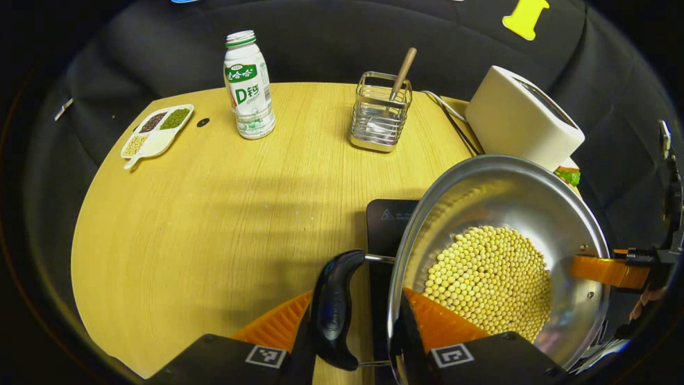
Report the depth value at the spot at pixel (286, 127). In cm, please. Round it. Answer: 35
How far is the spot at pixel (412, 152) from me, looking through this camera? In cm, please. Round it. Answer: 33
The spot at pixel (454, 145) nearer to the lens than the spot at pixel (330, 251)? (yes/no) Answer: no
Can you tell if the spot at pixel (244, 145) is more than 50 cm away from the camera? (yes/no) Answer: no
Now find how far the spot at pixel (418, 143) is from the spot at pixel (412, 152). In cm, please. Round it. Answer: 3
